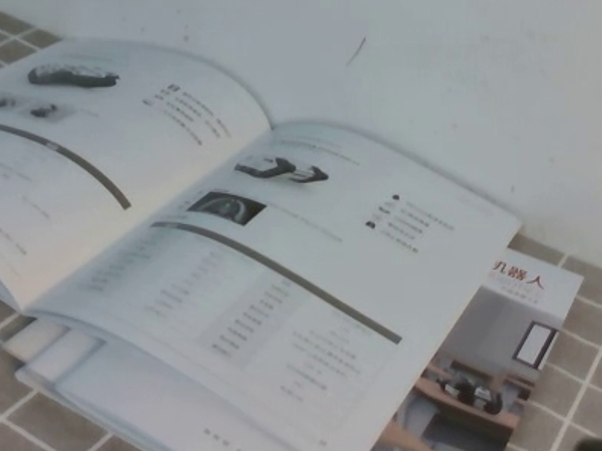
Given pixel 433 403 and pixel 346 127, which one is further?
pixel 346 127

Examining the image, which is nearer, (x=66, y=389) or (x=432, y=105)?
(x=66, y=389)

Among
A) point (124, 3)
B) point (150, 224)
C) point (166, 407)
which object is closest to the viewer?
point (166, 407)

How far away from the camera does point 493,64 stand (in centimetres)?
60.6

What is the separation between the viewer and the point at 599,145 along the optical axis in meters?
0.601

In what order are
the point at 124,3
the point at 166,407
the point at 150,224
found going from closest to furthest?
the point at 166,407, the point at 150,224, the point at 124,3

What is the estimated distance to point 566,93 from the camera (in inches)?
23.31

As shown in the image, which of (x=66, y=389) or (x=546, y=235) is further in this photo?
(x=546, y=235)

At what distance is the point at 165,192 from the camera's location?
617 mm

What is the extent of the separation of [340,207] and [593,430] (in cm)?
21.3

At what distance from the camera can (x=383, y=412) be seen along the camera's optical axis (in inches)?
19.19

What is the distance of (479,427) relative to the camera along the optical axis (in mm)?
495

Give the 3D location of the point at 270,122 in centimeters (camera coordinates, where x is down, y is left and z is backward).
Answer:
(-8.0, 2.4, -72.1)

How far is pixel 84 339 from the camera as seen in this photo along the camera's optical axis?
1.641 feet

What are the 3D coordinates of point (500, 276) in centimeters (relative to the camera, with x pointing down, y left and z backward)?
(3.4, -13.0, -60.9)

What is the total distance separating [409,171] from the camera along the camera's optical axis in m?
0.671

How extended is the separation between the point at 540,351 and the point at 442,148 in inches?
6.80

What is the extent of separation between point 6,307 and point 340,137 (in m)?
0.284

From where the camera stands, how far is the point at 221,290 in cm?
53.6

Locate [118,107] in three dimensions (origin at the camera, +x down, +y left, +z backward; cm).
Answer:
(-8.4, 13.0, -65.7)

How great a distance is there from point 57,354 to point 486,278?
278 millimetres

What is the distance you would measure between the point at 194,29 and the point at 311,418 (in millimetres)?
357

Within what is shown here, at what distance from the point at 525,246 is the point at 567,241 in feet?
0.094
